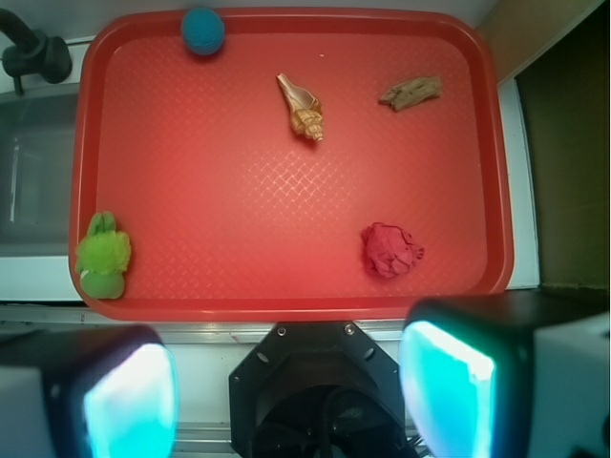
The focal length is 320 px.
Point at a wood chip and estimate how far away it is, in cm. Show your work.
Pixel: (410, 93)
Endpoints: (381, 103), (440, 82)
Apparent span = √((440 − 381)² + (103 − 82)²) = 63 px
Physical span ≈ 6.2 cm
Depth = focal length × physical span ÷ apparent span = 320 × 6.2 ÷ 63 = 31.5 cm
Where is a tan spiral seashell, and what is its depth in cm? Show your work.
Pixel: (302, 107)
Endpoints: (289, 110), (318, 101)
Apparent span = √((318 − 289)² + (110 − 101)²) = 30 px
Physical span ≈ 2.8 cm
Depth = focal length × physical span ÷ apparent span = 320 × 2.8 ÷ 30 = 29.9 cm
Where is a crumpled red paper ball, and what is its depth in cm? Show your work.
Pixel: (390, 250)
Endpoints: (365, 229), (408, 272)
Apparent span = √((408 − 365)² + (272 − 229)²) = 61 px
Physical span ≈ 5.3 cm
Depth = focal length × physical span ÷ apparent span = 320 × 5.3 ÷ 61 = 27.8 cm
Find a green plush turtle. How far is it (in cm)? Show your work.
Pixel: (103, 258)
Endpoints: (94, 298), (111, 212)
Apparent span = √((111 − 94)² + (298 − 212)²) = 88 px
Physical span ≈ 7.4 cm
Depth = focal length × physical span ÷ apparent span = 320 × 7.4 ÷ 88 = 26.9 cm
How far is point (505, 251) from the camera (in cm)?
27.7
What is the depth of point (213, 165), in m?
0.289
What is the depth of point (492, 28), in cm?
27.9
